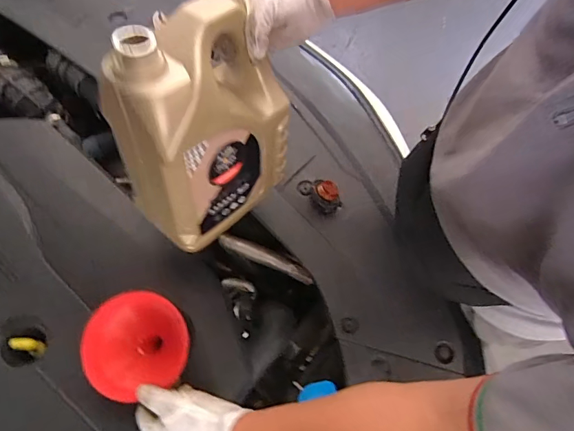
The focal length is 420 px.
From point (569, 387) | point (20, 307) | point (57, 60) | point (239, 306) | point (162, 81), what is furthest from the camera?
point (57, 60)

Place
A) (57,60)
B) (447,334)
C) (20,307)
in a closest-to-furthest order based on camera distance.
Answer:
1. (20,307)
2. (447,334)
3. (57,60)

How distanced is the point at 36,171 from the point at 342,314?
1.776 feet

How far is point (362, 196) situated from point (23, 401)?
1.879 ft

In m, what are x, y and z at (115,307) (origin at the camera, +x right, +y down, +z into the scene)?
(-0.216, 0.116, 0.535)

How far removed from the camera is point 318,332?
0.817m

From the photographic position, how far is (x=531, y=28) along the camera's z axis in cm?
35.0

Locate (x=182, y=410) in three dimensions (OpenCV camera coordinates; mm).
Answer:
(-114, 213, 466)

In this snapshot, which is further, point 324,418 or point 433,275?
point 433,275

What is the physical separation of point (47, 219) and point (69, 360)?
0.225 metres

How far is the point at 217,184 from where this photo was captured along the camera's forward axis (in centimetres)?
50.2

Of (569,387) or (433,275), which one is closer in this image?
(569,387)

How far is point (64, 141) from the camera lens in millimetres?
723

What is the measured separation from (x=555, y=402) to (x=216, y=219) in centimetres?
40.2

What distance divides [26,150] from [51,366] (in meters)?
0.350

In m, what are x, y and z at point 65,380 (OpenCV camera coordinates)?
(-0.296, 0.221, 0.569)

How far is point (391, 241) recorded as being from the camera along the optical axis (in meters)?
0.702

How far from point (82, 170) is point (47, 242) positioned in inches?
5.30

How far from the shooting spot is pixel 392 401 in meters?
0.374

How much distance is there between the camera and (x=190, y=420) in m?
0.462

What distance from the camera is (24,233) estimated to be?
2.129 feet

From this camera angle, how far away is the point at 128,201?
28.06 inches

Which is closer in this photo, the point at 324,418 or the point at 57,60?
the point at 324,418
